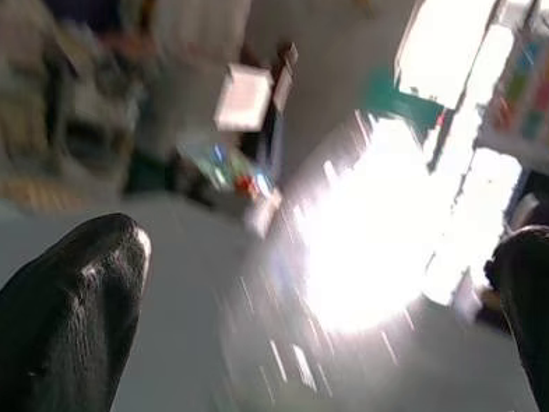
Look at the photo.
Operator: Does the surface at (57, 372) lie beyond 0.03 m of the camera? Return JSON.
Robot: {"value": true}
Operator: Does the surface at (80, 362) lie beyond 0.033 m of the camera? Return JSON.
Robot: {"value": true}
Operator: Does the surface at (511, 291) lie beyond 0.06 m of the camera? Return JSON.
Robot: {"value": true}
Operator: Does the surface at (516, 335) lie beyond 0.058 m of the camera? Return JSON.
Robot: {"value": true}
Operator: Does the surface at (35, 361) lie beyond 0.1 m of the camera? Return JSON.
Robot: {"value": false}
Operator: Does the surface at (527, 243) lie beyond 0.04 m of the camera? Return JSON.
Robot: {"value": true}
